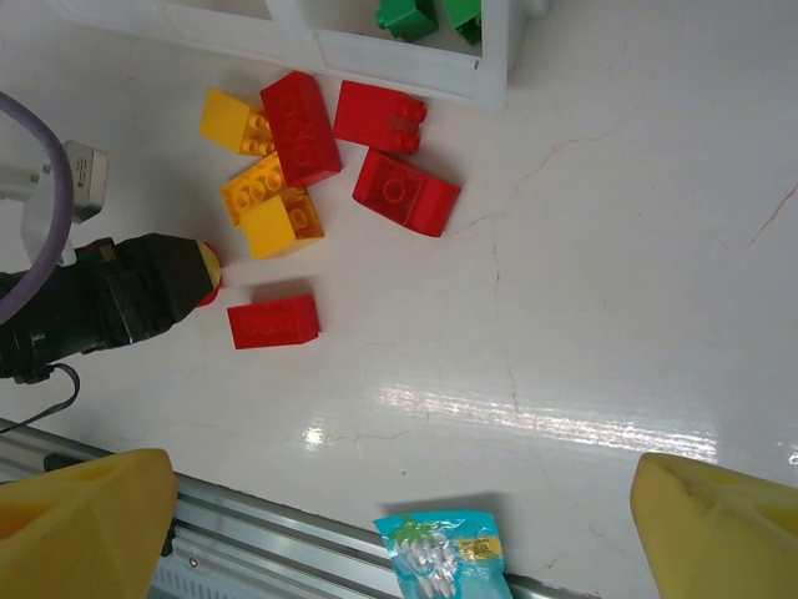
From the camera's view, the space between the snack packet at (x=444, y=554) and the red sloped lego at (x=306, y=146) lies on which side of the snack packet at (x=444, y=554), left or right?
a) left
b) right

a)

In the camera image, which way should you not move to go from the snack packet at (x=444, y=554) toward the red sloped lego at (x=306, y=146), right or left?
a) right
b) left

a)

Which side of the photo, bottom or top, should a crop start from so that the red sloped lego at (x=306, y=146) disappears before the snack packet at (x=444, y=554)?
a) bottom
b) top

b)

